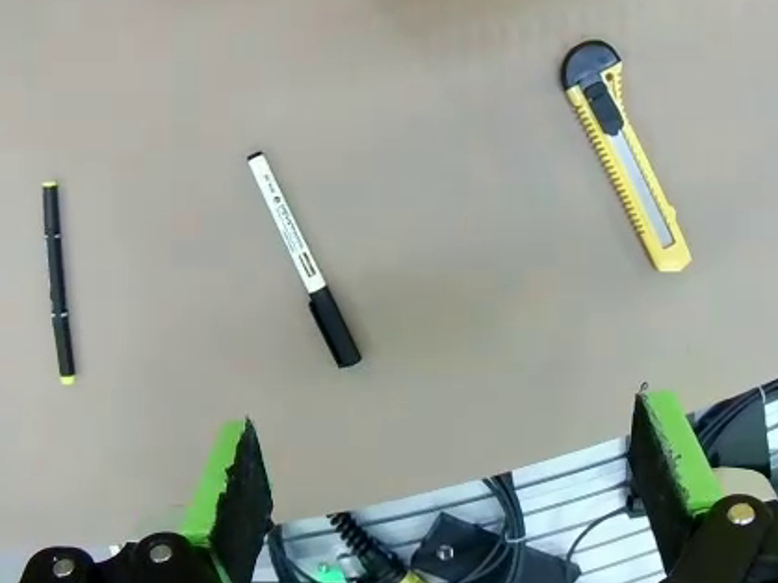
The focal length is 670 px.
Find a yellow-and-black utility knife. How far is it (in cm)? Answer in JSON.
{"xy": [591, 69], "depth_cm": 37.0}
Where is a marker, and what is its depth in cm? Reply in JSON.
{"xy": [324, 310], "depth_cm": 38.9}
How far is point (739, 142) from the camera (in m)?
0.380
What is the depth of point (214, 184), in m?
0.391
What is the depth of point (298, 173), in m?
0.389
